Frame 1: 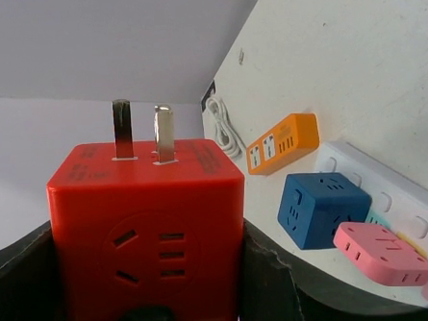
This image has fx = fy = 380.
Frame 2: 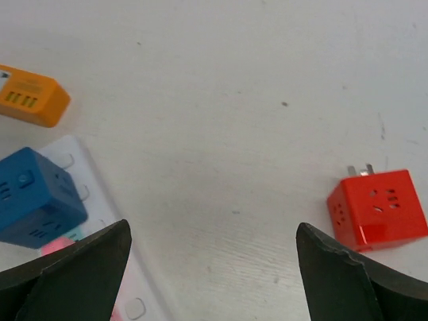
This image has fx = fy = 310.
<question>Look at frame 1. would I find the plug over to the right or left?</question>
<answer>left</answer>
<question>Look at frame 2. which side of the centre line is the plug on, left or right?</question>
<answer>left</answer>
